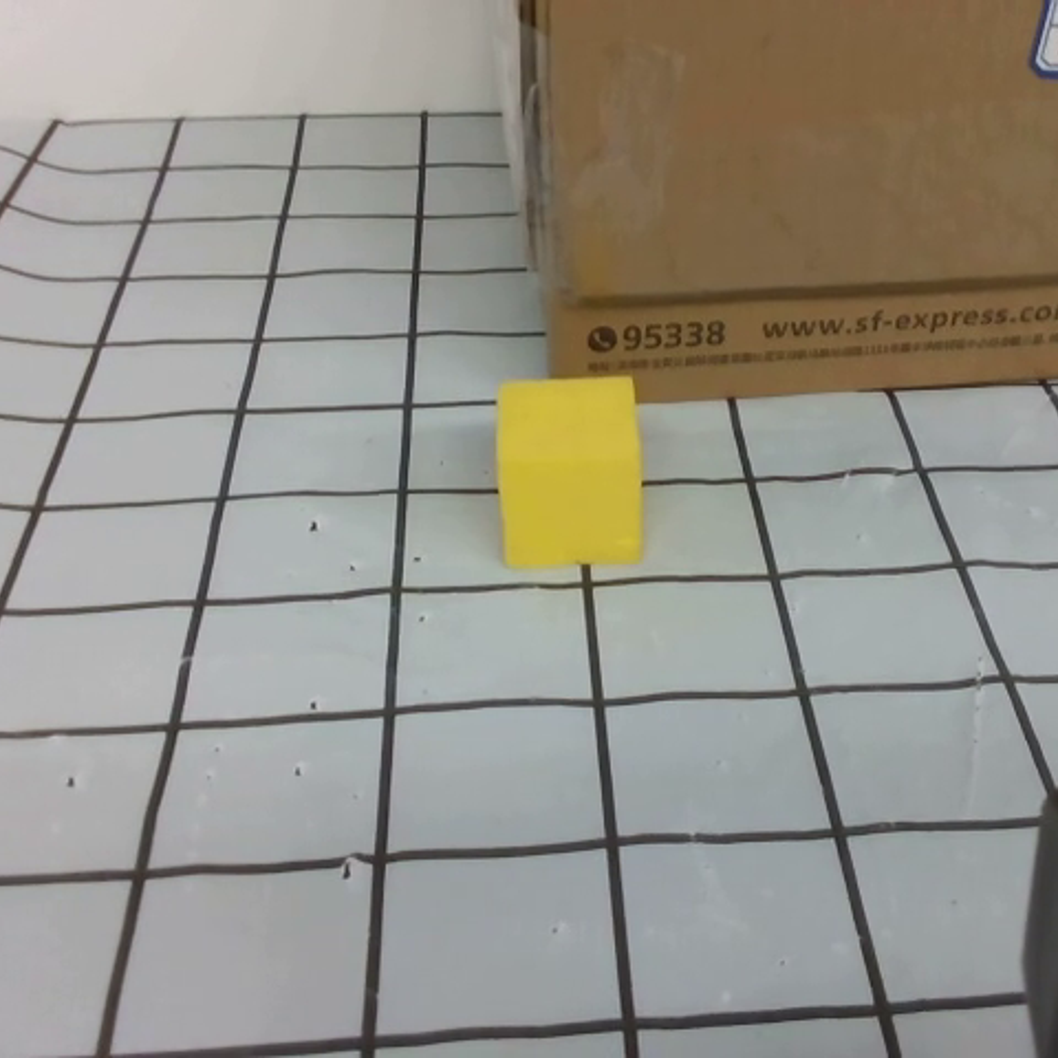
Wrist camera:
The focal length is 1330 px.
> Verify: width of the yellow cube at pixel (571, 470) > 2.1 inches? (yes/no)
No
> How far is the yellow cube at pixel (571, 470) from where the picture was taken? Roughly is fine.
The camera is 33 centimeters from the yellow cube at pixel (571, 470).
